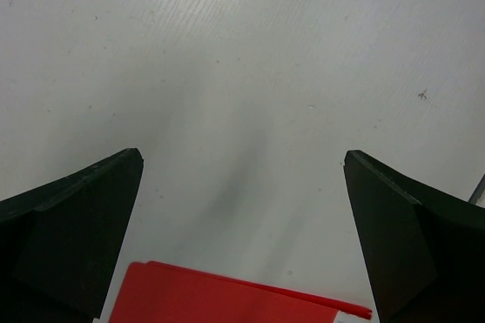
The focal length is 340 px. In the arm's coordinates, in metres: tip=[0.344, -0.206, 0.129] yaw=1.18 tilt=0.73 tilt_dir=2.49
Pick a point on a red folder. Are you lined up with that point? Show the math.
Red folder: pixel (159, 292)
Going straight down, the gripper lands at: (214, 110)
Error right in the image ~ -0.052 m
Error up in the image ~ -0.158 m
Image right, in the arm's axes = (cos(yaw), sin(yaw)) = (cos(1.18), sin(1.18)) = (0.381, 0.925)
Image up, in the arm's axes = (-sin(yaw), cos(yaw)) = (-0.925, 0.381)
Move = error right * image right + error up * image up = -0.052 * (0.381, 0.925) + (-0.158) * (-0.925, 0.381) = (0.126, -0.108) m
New position = tip + move = (0.344, -0.206) + (0.126, -0.108) = (0.470, -0.314) m
Length of the move = sqrt(0.126**2 + (-0.108)**2) = 0.166 m
Lined up (within 0.02 m)? 0.166 >= 0.02, so no
